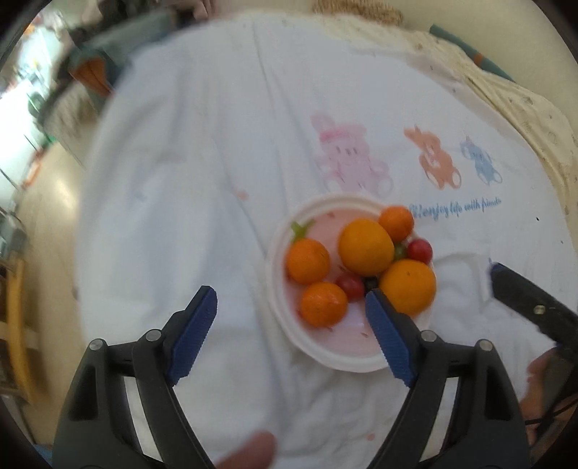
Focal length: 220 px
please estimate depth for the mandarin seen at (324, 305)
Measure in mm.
Approximately 187 mm.
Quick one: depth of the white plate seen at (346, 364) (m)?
Maybe 0.171 m.
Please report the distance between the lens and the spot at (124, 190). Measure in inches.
8.8 in, roughly.
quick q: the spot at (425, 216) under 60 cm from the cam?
yep
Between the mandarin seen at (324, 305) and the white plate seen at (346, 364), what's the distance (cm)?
6.2 cm
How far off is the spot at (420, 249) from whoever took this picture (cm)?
The depth is 21.8 cm.
